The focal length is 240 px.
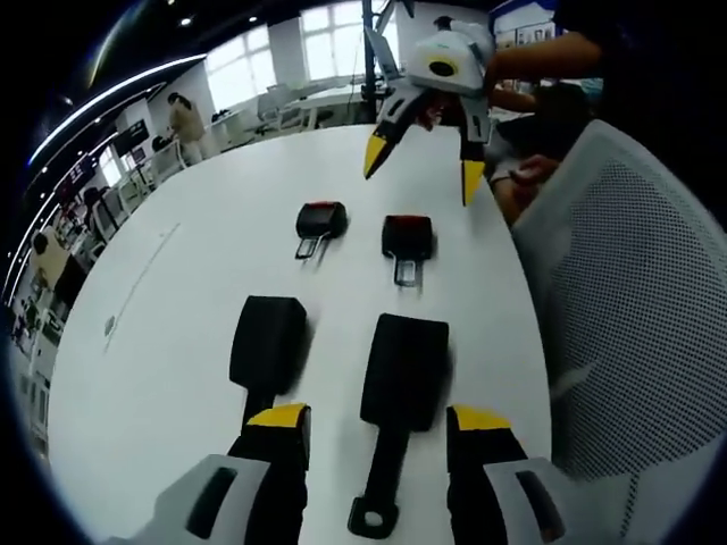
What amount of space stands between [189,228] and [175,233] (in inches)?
1.70

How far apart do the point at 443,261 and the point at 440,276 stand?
0.020m

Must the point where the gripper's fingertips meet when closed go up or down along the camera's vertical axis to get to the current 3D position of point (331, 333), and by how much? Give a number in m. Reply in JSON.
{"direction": "up", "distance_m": 0.023}

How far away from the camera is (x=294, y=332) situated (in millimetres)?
180

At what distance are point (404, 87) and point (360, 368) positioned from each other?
28.4cm

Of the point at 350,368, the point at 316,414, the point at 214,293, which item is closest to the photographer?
the point at 316,414

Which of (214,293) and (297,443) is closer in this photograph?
(297,443)

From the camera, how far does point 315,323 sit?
202mm

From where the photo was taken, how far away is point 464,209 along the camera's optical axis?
28.5 cm

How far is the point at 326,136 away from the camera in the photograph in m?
0.542

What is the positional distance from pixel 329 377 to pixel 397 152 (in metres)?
0.422

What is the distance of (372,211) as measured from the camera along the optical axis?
0.954 ft

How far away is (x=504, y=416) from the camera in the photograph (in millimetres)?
142

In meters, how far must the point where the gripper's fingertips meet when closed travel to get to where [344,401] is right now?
0.056

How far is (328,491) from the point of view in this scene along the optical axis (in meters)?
0.120

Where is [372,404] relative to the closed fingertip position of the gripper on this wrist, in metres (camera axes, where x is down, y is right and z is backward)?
(0.012, -0.005, -0.021)

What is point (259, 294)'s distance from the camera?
0.224 metres

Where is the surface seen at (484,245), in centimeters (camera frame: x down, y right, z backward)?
(-4.9, 12.2, -24.4)

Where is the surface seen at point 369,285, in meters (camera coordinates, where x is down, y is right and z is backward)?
(-0.004, -0.004, -0.221)

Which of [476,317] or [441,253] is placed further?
[441,253]

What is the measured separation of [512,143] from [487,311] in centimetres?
96.8

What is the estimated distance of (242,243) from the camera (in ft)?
0.912

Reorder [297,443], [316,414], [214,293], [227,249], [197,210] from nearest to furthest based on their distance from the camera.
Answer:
[297,443] → [316,414] → [214,293] → [227,249] → [197,210]

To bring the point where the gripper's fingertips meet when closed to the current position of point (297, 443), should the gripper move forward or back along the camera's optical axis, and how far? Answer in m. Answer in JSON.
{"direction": "back", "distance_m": 0.044}

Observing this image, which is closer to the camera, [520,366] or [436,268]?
[520,366]

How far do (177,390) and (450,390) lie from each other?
250mm

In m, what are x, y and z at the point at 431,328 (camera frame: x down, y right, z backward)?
(0.026, 0.038, -0.156)
